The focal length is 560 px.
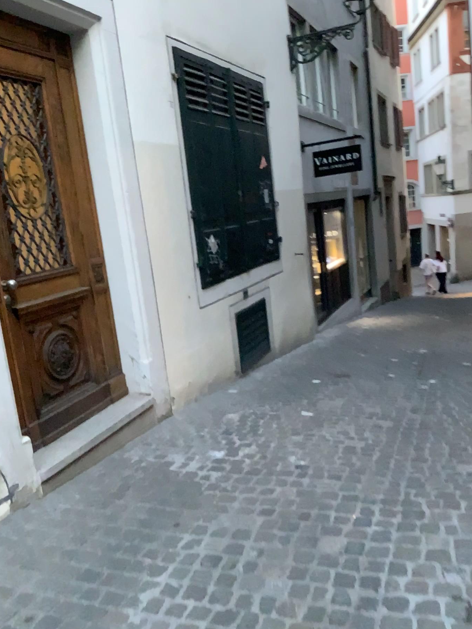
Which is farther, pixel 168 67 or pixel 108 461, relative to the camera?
pixel 168 67

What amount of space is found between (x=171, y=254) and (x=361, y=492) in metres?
2.45

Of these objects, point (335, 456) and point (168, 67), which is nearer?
point (335, 456)

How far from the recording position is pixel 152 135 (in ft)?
14.1

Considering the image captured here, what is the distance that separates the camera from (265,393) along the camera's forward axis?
4.92 meters

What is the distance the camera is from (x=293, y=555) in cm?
234

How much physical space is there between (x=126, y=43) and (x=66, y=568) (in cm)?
341

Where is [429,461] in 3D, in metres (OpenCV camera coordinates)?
(1.11, 0.84, 3.19)

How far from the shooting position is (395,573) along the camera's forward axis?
214cm

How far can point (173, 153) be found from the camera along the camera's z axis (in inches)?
181

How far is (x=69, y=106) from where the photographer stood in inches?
148

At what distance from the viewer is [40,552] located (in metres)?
2.51

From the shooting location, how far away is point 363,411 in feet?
13.9

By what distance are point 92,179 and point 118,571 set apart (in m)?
2.64

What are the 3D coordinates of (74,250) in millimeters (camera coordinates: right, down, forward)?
(-1095, -438, 3788)

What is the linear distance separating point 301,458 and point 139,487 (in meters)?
0.97

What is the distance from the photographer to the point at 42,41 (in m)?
3.51

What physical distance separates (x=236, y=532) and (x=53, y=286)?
6.34ft

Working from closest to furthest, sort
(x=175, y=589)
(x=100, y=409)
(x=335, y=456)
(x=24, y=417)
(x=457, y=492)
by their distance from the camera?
(x=175, y=589)
(x=457, y=492)
(x=24, y=417)
(x=335, y=456)
(x=100, y=409)

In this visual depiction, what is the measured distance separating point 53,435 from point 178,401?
127cm

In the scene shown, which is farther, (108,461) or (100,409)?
(100,409)

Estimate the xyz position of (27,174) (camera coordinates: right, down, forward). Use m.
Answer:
(-1.26, -0.85, 3.37)

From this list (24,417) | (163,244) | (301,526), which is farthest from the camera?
(163,244)
